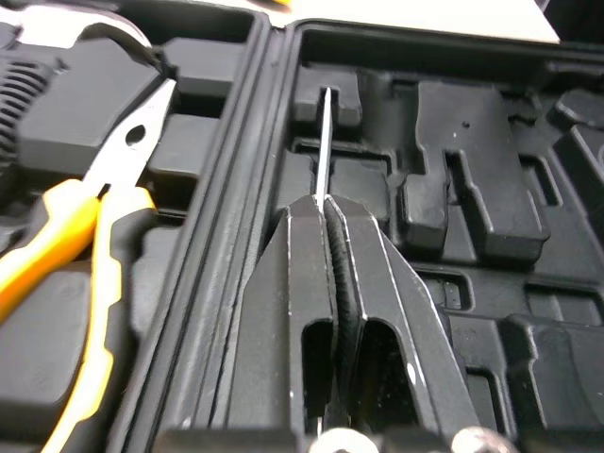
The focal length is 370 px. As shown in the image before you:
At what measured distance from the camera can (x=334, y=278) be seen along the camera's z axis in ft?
0.210

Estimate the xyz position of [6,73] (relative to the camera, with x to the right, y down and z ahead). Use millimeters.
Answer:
(-127, -65, 156)

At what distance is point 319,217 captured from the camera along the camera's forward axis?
0.076m

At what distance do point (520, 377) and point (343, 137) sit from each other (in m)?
0.115

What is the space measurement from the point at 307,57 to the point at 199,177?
4.01 inches

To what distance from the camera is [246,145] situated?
143 mm

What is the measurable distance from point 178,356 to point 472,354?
8.2cm

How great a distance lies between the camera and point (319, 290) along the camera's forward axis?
0.060 meters

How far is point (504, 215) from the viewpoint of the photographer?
133mm

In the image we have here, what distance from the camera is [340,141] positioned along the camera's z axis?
0.168 meters

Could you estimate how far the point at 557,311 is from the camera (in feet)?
0.394

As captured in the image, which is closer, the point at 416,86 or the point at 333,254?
the point at 333,254

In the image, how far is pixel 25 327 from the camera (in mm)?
101

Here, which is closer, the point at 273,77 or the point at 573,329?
the point at 573,329

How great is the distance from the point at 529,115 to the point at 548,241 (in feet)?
0.266

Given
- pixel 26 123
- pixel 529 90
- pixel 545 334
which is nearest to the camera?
pixel 545 334

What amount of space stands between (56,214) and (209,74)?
0.090 meters

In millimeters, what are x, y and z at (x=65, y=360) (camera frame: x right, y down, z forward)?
(-63, 35, 96)

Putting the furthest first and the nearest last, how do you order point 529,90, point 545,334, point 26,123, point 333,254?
point 529,90 → point 26,123 → point 545,334 → point 333,254

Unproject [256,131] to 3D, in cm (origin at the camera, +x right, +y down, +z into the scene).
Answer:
(-1.9, -3.8, 14.9)

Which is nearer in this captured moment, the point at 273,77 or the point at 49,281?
the point at 49,281

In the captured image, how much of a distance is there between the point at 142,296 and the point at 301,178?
0.067 meters

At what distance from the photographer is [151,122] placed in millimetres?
152
